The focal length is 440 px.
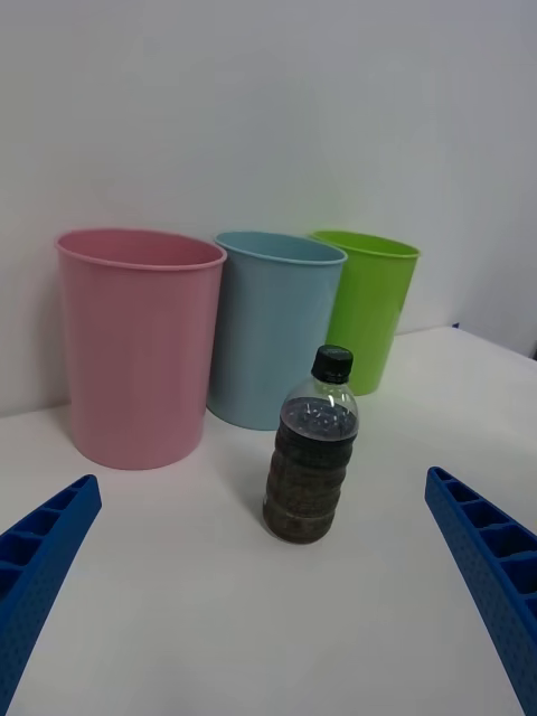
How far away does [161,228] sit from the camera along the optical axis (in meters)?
0.536

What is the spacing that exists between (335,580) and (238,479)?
0.486 ft

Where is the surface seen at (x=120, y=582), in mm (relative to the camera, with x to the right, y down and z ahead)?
(-114, 173, 340)

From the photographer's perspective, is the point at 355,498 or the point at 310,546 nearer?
the point at 310,546

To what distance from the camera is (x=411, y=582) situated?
0.367m

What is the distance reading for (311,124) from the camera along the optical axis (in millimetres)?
593

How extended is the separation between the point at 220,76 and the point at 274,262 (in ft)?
0.772

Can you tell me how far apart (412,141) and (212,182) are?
0.372 m

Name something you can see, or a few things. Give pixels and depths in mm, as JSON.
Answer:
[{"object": "lime green bin", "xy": [370, 301], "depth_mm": 602}, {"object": "light blue bin", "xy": [276, 324], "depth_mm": 492}, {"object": "pink bin", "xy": [141, 340], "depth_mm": 393}, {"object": "small PET bottle", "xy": [310, 445], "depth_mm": 356}]

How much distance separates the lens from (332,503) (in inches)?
15.39

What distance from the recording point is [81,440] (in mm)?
461

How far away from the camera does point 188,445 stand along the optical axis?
0.485 m

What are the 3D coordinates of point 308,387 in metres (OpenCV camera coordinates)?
(0.035, 0.023, 0.369)

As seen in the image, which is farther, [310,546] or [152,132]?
[152,132]

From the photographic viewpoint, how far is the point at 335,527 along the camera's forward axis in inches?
16.49

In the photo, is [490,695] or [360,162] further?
[360,162]

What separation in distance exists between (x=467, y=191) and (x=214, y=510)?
2.542 feet

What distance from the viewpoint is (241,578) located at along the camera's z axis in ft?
1.163
